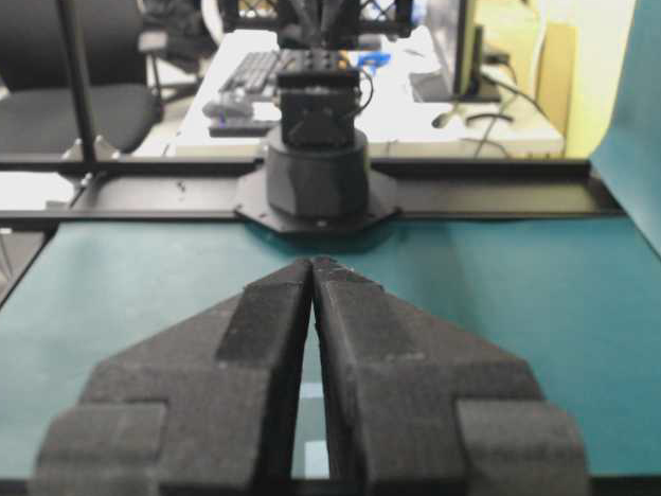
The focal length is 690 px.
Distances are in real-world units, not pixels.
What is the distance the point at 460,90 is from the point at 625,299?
623 mm

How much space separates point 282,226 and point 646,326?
36.6 centimetres

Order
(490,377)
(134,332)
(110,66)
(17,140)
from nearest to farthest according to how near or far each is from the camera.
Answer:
(490,377)
(134,332)
(17,140)
(110,66)

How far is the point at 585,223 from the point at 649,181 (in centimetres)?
8.6

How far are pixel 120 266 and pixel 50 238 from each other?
11.5 centimetres

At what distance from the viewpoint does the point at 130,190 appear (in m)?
0.857

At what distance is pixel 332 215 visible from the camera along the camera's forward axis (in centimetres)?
73.9

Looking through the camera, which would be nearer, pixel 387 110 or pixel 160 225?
pixel 160 225

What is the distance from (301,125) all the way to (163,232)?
20.5 centimetres

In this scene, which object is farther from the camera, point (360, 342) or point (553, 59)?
point (553, 59)

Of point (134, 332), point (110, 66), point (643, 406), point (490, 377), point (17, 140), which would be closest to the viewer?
point (490, 377)

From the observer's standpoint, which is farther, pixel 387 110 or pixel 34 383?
pixel 387 110

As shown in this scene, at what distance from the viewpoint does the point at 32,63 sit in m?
2.133

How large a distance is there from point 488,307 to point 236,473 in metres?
0.586

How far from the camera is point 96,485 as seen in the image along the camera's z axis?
7.6cm

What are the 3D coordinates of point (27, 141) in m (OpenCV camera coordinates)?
(-0.817, -0.287, 1.850)

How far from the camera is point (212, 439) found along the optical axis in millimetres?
78

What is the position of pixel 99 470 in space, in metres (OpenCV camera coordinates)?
(-0.026, 0.025, 0.077)

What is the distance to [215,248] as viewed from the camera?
73.5 cm

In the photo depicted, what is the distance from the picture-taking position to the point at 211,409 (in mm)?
79

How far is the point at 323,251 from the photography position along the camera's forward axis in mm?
729

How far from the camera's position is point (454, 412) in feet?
0.260

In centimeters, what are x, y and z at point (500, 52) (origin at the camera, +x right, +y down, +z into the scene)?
(35.2, -40.5, 143.5)
